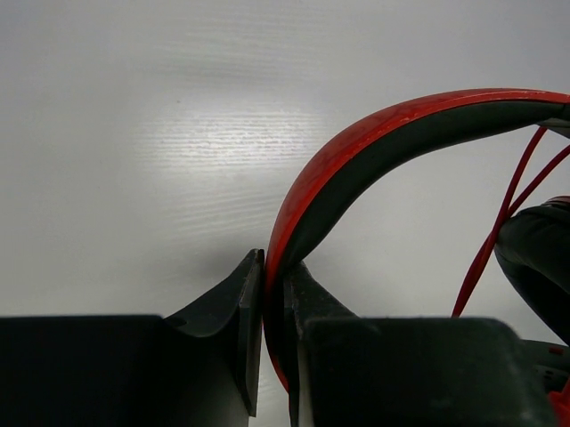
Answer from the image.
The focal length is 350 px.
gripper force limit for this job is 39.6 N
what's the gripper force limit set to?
39.6 N

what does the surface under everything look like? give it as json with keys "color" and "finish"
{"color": "light grey", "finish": "smooth and slightly shiny"}

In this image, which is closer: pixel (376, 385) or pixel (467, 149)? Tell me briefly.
It looks like pixel (376, 385) is nearer.

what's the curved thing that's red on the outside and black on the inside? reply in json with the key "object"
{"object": "headphone headband"}

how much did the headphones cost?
i can't tell the price from a photo.

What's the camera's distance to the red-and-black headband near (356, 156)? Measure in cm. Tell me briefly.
Maybe 10.4 centimeters.

